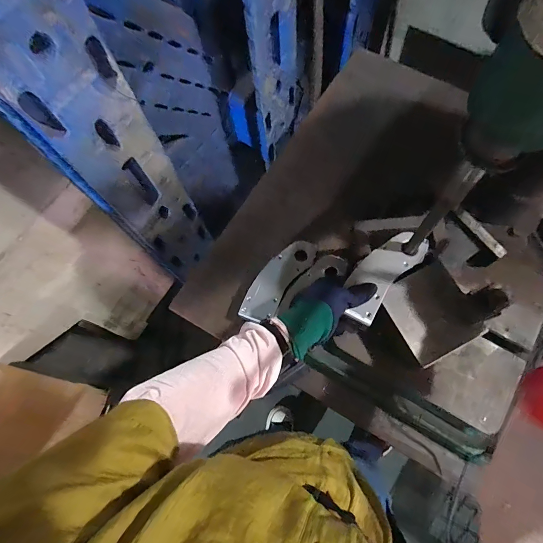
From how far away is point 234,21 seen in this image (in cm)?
79.1

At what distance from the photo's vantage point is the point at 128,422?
30.5 centimetres

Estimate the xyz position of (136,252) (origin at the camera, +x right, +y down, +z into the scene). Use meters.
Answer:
(-0.378, -0.050, 1.006)

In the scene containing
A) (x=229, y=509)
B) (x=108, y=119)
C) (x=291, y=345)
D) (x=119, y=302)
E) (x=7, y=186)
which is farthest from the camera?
(x=119, y=302)

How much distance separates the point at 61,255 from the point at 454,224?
83.9cm

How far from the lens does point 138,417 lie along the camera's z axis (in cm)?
31.2

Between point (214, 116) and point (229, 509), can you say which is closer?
point (229, 509)

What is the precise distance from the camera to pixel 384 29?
1.219 m

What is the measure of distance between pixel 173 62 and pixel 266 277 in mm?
480

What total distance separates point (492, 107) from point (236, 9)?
714 mm

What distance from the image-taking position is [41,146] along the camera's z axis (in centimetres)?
60.8

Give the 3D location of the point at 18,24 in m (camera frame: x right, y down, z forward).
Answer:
(-0.262, -0.257, 0.394)

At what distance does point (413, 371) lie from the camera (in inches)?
20.68

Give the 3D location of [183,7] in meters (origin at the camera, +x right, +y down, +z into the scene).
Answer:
(-0.158, -0.487, 0.677)

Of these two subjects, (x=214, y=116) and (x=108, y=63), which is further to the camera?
(x=214, y=116)

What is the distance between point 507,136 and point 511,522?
30.7 cm

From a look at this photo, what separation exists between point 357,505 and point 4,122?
734 millimetres

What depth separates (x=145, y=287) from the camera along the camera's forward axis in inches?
46.03

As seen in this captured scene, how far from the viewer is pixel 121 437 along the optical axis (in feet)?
0.921

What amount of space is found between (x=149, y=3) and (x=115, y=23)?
8.2cm

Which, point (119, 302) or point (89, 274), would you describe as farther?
point (119, 302)

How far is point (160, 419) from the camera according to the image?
32.9 centimetres

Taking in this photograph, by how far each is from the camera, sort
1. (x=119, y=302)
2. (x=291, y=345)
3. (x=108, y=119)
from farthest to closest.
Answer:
(x=119, y=302) → (x=108, y=119) → (x=291, y=345)
